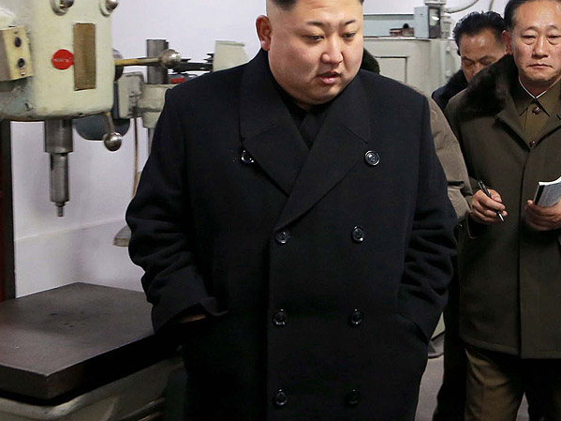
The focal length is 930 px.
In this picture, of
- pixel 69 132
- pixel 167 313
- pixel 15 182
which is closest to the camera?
pixel 167 313

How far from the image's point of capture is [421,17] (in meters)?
3.59

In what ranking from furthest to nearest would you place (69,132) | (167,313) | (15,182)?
(15,182) > (69,132) > (167,313)

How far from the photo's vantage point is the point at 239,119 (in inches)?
57.6

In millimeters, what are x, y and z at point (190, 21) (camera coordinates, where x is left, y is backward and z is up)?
(369, -3838, 779)

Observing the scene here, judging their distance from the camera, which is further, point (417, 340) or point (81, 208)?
point (81, 208)

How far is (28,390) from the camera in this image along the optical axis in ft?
4.95

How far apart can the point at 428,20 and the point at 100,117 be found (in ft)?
6.00

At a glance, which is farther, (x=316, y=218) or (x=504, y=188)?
(x=504, y=188)

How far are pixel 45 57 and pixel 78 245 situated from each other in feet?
5.67

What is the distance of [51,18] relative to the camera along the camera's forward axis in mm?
1653

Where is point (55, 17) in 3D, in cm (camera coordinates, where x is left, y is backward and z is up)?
(40, -166, 34)

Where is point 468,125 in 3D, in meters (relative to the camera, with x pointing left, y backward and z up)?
(-0.42, -2.05, 0.19)

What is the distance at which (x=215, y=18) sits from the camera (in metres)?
4.00

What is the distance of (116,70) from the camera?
2.16m

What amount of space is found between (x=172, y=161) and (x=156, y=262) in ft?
0.53

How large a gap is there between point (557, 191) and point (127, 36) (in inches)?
82.7

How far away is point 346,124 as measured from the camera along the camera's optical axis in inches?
57.6

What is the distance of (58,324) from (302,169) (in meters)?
0.64

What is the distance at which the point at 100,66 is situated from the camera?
1.77 meters

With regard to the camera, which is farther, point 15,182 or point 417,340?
point 15,182

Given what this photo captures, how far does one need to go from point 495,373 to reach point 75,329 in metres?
0.90

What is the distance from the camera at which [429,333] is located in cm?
151
